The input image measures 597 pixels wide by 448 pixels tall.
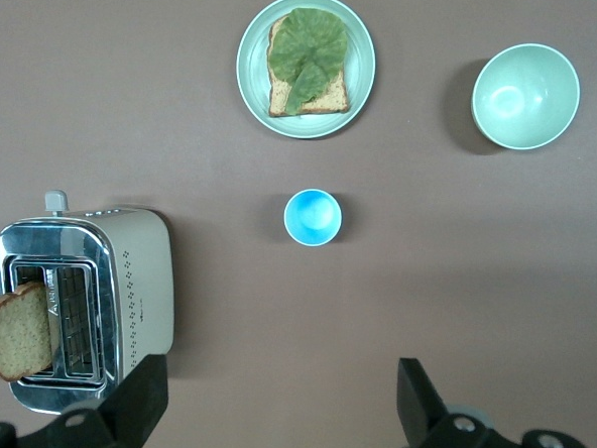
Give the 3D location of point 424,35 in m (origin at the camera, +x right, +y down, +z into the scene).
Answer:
(0.181, -0.271, 0.560)

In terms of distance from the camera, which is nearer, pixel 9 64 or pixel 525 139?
pixel 525 139

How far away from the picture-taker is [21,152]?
2.113ft

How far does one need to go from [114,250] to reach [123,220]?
0.067m

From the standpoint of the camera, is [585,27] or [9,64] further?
[9,64]

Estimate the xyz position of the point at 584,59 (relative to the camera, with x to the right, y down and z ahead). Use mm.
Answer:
(402, -232, 540)

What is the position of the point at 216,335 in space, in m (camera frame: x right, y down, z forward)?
(-0.136, 0.185, 0.647)

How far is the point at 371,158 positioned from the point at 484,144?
0.166 meters

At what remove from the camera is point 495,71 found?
53.2 cm

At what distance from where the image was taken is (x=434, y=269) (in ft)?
1.956

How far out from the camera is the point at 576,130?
552 mm

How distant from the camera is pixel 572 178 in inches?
22.03

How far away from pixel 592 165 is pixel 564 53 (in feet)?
0.540

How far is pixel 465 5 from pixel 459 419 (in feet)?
1.986

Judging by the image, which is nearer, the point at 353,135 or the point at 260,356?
the point at 353,135

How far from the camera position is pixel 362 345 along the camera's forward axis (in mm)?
622

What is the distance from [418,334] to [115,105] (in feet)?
1.958

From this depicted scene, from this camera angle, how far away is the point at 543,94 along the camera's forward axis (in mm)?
535

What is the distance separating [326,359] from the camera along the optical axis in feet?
2.071

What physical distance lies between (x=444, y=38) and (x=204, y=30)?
0.353 metres

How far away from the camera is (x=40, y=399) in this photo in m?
0.492
